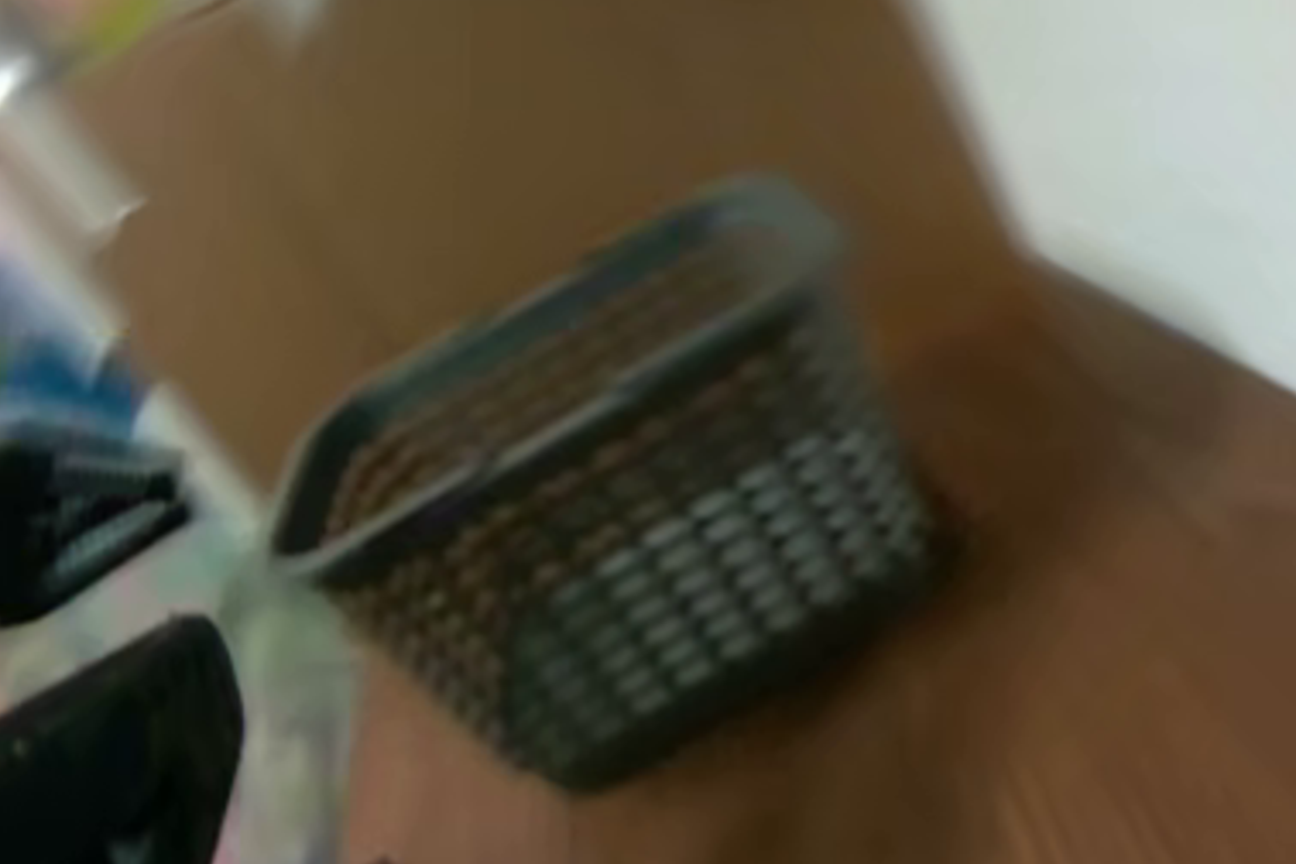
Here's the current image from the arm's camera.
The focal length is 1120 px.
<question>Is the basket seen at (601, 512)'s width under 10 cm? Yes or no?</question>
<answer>no</answer>
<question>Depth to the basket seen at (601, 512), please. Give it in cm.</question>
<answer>69.2 cm, roughly.</answer>
